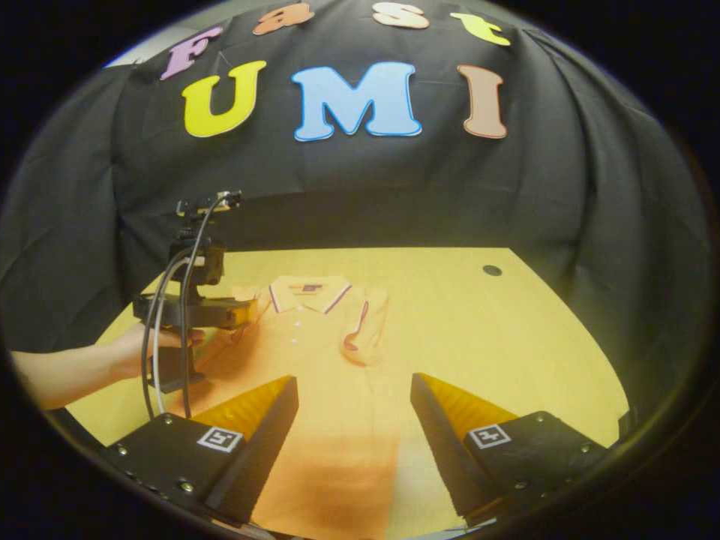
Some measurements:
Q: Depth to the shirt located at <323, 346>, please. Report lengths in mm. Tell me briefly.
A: Somewhere near 358 mm.
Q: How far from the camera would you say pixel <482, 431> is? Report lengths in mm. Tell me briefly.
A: 64 mm, roughly.
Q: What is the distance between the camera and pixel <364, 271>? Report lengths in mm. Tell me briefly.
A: 567 mm, roughly.
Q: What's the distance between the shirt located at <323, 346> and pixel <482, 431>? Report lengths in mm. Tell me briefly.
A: Looks like 319 mm.
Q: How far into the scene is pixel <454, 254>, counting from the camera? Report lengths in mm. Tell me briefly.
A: Roughly 640 mm from the viewpoint.
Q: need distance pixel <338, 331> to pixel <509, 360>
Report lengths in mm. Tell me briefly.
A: Looks like 297 mm.
